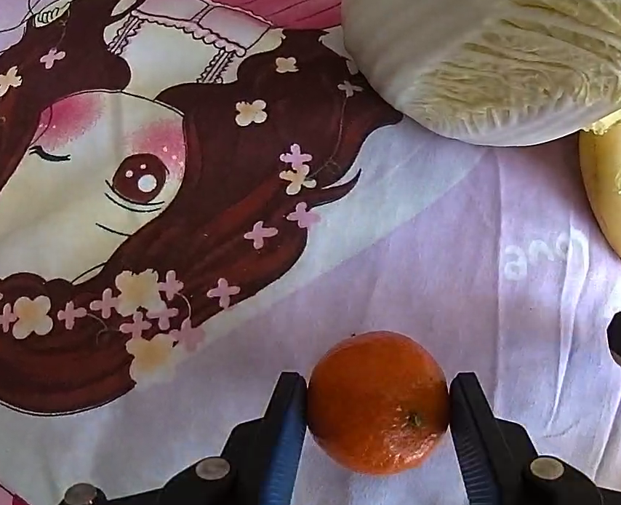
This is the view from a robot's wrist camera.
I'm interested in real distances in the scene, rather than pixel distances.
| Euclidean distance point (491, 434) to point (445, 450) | 0.07 metres |
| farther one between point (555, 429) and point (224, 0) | point (224, 0) |
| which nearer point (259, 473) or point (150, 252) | point (259, 473) |
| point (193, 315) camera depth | 0.14 metres |
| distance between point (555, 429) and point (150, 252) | 0.17 metres |
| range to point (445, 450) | 0.14 metres |
